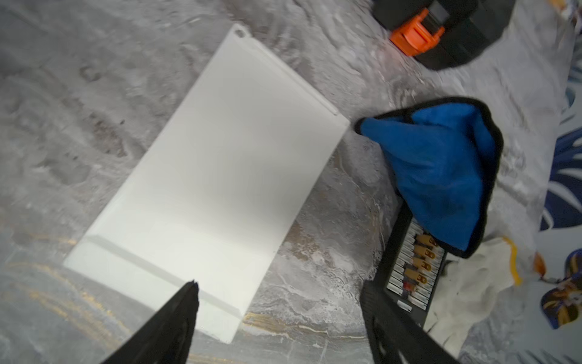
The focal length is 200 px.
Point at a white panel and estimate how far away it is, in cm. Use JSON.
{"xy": [220, 173], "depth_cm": 20.2}
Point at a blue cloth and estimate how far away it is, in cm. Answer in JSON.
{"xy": [441, 173], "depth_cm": 22.7}
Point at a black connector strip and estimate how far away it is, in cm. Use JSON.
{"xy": [412, 274], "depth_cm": 24.3}
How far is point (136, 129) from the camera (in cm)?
18.2
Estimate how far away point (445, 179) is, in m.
0.229
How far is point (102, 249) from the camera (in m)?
0.171
